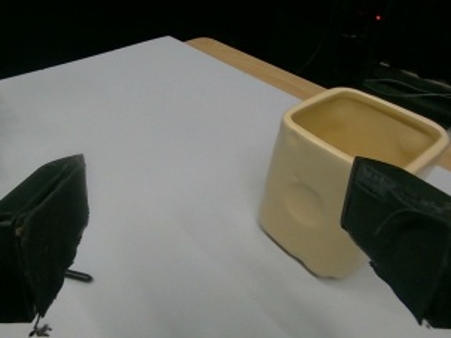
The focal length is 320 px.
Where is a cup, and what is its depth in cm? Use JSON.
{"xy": [344, 125], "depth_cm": 25.4}
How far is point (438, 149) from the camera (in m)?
0.19
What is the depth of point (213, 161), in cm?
34.5
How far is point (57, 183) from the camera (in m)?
0.08
